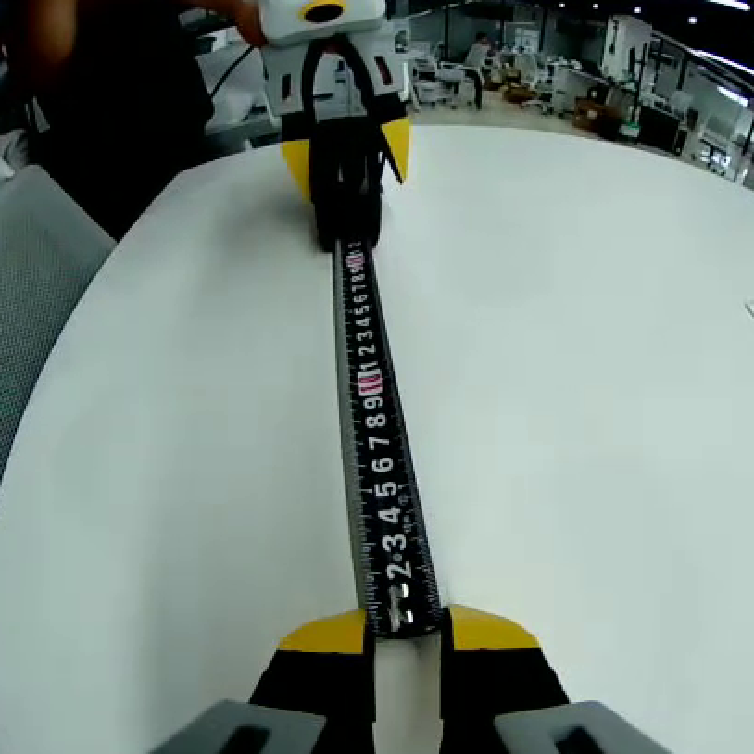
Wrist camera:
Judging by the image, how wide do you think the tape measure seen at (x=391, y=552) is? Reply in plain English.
The estimated width of the tape measure seen at (x=391, y=552) is 2.6 cm.
